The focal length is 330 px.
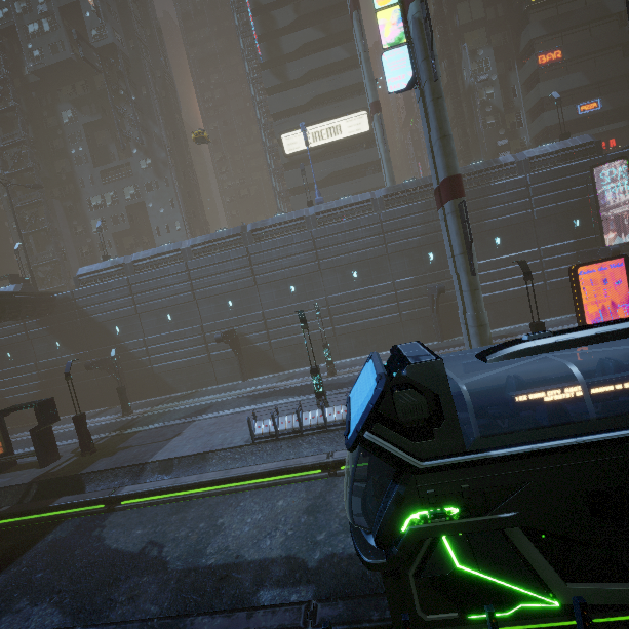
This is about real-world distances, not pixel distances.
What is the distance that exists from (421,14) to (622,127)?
112 ft

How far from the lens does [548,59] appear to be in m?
34.4

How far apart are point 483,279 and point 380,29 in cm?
1941

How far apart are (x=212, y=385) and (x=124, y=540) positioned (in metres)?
19.7

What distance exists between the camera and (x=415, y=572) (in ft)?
18.7

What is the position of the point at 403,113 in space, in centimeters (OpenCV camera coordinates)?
(1625, -3664, 6039)

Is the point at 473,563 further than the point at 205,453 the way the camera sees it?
No

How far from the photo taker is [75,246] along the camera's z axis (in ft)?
154

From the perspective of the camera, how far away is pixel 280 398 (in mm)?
21975

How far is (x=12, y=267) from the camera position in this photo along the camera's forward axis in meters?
58.9

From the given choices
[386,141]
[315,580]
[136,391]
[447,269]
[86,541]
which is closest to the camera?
[315,580]

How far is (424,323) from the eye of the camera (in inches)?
1130

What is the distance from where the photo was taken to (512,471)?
16.3 ft

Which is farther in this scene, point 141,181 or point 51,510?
point 141,181

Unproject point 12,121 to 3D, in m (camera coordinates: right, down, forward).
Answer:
(-40.74, -25.99, 44.87)

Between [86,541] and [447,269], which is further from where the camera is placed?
[447,269]

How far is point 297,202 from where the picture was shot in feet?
132

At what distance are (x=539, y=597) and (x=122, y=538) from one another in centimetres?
1349

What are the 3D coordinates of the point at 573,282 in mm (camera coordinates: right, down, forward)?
(12302, -1502, 15607)

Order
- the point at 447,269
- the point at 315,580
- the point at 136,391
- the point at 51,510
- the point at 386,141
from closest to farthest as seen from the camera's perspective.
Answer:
the point at 315,580, the point at 51,510, the point at 447,269, the point at 386,141, the point at 136,391

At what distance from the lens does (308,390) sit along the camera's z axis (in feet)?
73.6

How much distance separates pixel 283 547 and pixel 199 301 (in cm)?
2454

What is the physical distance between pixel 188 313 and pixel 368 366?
27307mm
